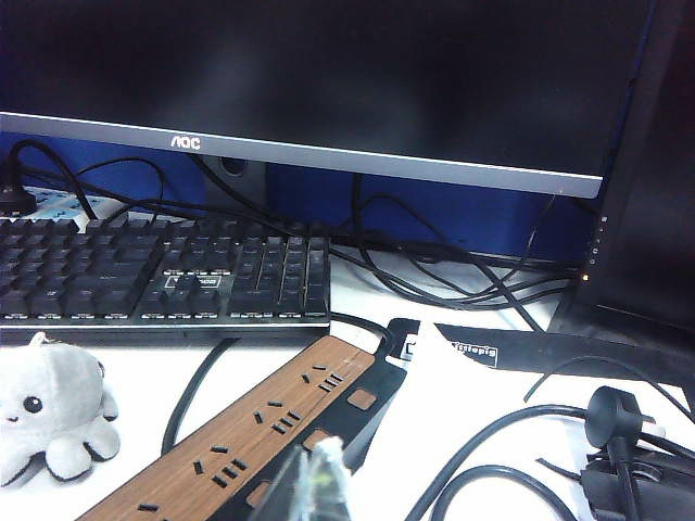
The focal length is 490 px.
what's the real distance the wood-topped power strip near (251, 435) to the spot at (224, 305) 0.135 metres.
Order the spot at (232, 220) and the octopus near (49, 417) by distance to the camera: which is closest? The octopus near (49, 417).
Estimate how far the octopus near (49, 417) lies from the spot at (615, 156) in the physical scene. 0.393 metres.
